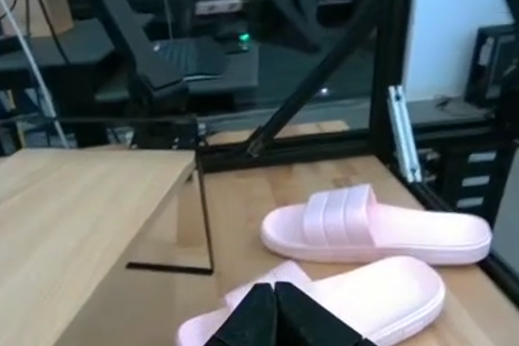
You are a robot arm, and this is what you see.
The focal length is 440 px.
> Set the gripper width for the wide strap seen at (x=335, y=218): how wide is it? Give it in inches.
The wide strap seen at (x=335, y=218): about 3 inches.
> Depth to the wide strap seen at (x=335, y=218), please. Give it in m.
0.48 meters or so.
